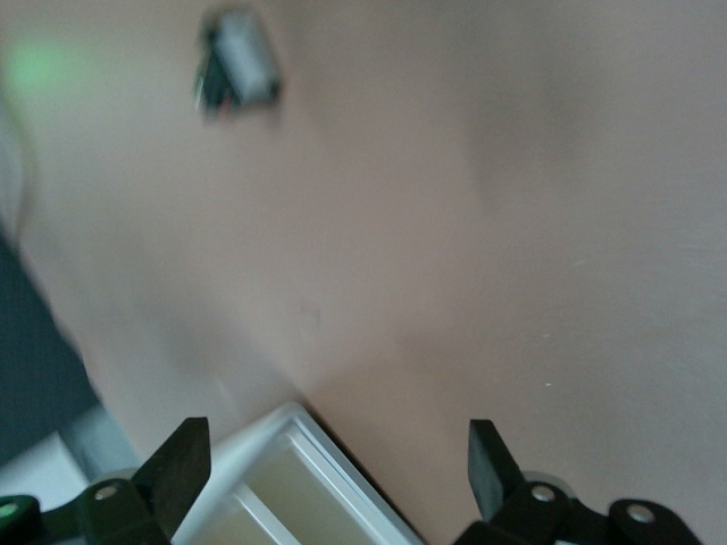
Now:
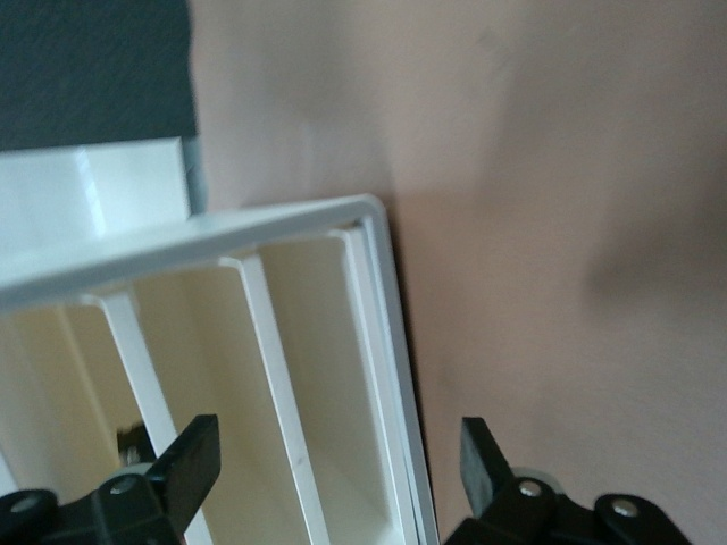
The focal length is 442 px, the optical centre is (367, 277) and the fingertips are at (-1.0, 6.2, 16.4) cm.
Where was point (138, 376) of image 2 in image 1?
out of view
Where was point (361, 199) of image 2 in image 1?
[284, 407]
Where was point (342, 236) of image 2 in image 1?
[285, 436]
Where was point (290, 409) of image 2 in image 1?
out of view
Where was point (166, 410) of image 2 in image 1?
out of view
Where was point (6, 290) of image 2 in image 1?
out of view
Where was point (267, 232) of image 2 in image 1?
[243, 466]
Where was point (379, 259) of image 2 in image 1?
[316, 437]
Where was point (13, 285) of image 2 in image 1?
out of view
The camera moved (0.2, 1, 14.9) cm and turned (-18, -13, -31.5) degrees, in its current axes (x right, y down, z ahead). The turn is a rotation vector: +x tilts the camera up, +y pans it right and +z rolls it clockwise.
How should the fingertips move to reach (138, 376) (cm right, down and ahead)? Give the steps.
Match in image 1: out of view, so can't triangulate
Depth by eye: about 21.4 cm
Right of the camera = (x - centre x) * depth / focal length = (138 - 367) * 21.4 / 442 = -11.1 cm
Down from the camera = (y - centre y) * depth / focal length = (376 - 277) * 21.4 / 442 = 4.8 cm
Offset = (right, down, depth) - fingertips = (-11.1, 4.8, 21.4) - (-1.0, 6.2, 16.4) = (-10.1, -1.4, 5.0) cm
Would closing now pinch that exact spot? no
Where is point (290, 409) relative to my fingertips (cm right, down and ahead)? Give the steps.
Match in image 1: out of view, so can't triangulate
Depth by eye: about 26.6 cm
Right of the camera = (x - centre x) * depth / focal length = (290 - 367) * 26.6 / 442 = -4.6 cm
Down from the camera = (y - centre y) * depth / focal length = (409 - 277) * 26.6 / 442 = 7.9 cm
Offset = (right, down, depth) - fingertips = (-4.6, 7.9, 26.6) - (-1.0, 6.2, 16.4) = (-3.6, 1.7, 10.2) cm
Would closing now pinch that exact spot? no
